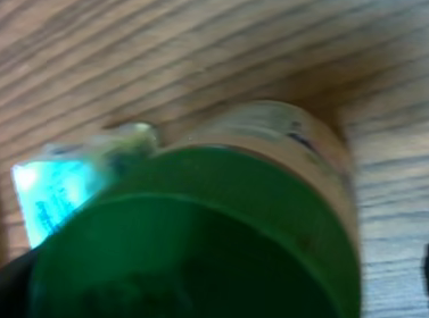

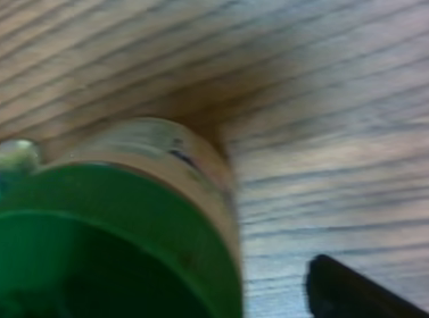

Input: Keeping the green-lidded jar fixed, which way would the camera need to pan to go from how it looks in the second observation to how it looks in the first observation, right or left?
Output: left
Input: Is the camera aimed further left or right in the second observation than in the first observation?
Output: right
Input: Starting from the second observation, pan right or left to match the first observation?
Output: left
